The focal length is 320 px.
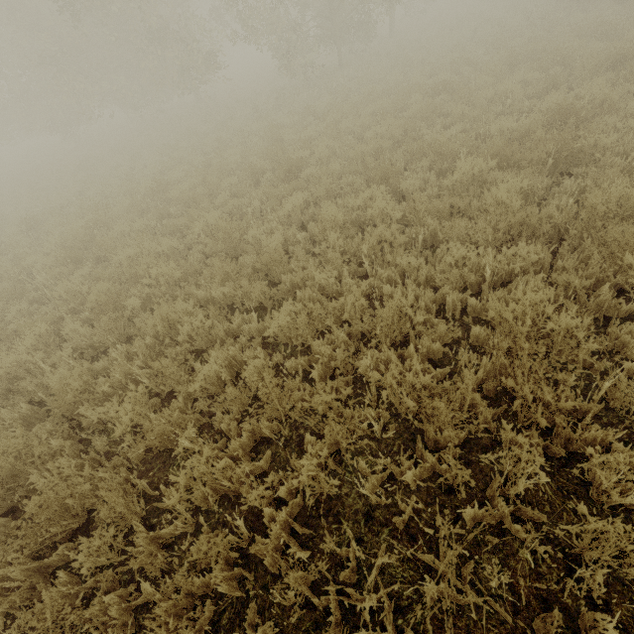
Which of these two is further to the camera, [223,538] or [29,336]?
[29,336]

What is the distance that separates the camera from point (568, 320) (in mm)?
3057

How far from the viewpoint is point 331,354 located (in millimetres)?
3773

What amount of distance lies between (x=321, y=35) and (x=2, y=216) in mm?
17345

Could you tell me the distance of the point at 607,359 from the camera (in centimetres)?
321

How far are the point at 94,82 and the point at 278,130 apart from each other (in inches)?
588

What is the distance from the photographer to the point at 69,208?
1143 centimetres

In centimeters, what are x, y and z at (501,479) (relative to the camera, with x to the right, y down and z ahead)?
(146, 128, 251)

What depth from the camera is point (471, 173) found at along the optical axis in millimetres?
5527

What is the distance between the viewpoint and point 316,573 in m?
2.47

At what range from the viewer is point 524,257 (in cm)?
404

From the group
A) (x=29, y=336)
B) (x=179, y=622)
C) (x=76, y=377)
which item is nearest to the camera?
(x=179, y=622)

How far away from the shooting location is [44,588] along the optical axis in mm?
2771

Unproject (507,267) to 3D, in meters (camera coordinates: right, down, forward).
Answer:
(2.35, -0.61, 3.91)

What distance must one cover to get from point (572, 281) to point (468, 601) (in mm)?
3499

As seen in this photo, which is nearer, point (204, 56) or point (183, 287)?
point (183, 287)

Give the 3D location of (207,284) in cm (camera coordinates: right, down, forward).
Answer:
(-193, -58, 559)

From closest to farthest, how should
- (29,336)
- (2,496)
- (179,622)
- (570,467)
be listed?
(179,622)
(570,467)
(2,496)
(29,336)

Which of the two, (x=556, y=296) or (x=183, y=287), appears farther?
(x=183, y=287)

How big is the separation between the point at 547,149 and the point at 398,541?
252 inches

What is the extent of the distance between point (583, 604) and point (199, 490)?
9.96 feet

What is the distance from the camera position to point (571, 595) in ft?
7.03

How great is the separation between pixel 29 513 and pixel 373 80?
1778cm
